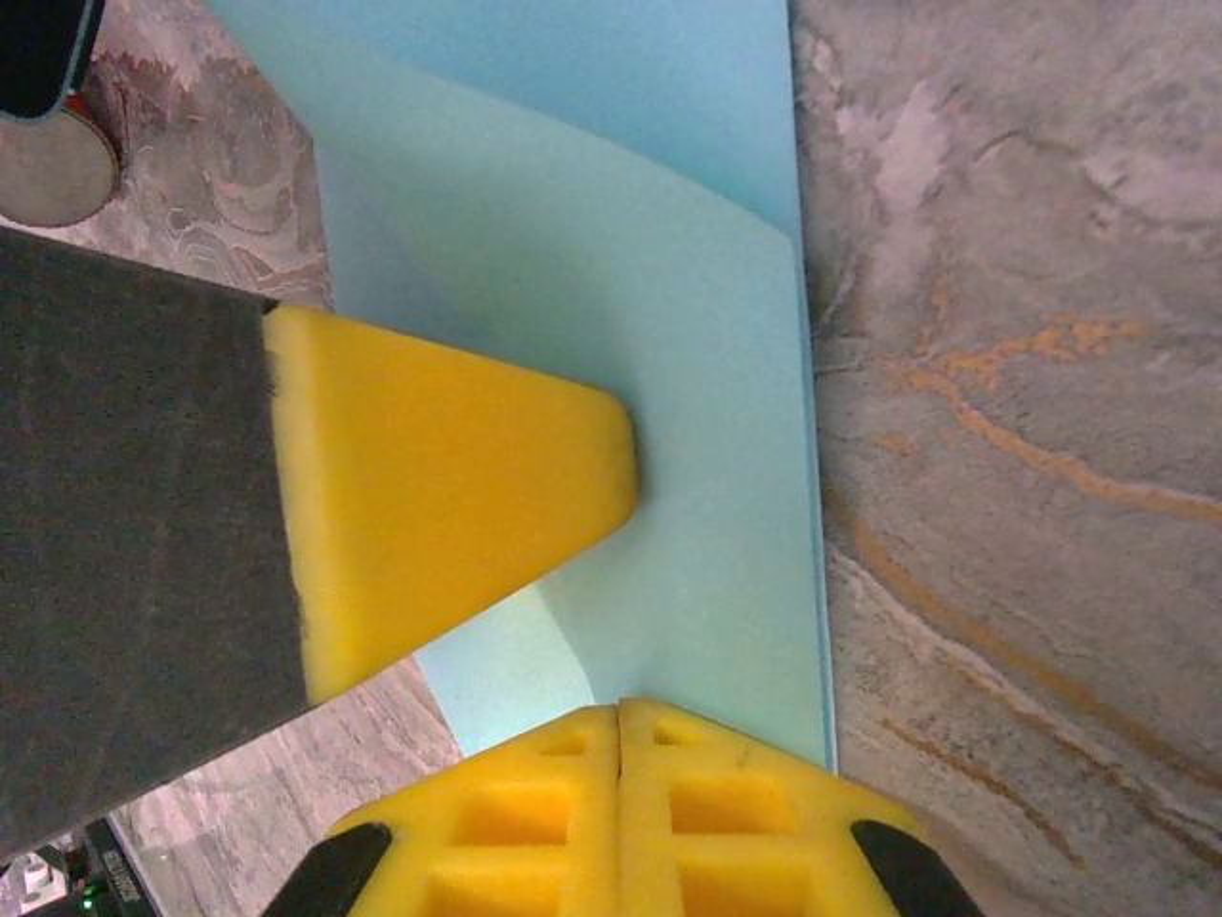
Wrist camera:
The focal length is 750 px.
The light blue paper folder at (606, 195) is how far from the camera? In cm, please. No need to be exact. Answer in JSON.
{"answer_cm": 9}
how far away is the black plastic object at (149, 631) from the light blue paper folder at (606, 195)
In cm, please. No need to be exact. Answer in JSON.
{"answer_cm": 6}
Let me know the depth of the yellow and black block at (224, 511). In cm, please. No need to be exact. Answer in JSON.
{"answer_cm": 6}
